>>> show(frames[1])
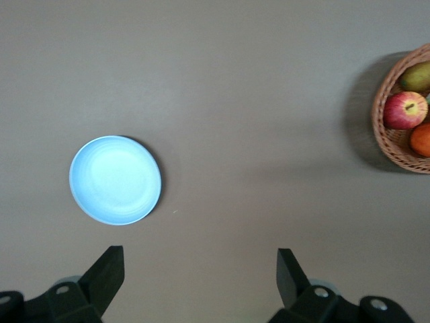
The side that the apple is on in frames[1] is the right.
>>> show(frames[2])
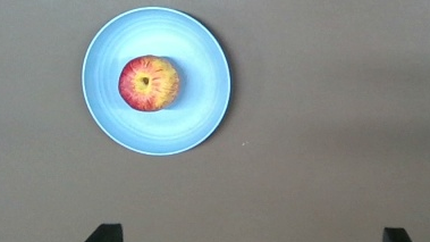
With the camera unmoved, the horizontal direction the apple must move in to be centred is right.
